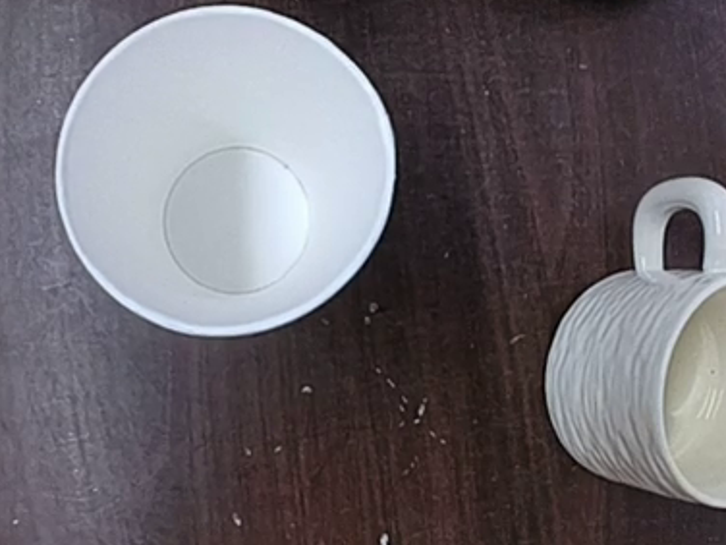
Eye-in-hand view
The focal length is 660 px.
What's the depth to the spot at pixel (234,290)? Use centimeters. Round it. 26 centimeters.
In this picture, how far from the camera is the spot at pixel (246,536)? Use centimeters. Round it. 26 centimeters.
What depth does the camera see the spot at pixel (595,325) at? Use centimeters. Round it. 26 centimeters.
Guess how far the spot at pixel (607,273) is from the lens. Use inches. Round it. 12 inches.
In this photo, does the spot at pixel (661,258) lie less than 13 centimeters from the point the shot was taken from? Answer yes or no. No.
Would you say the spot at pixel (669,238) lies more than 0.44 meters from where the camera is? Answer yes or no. No.
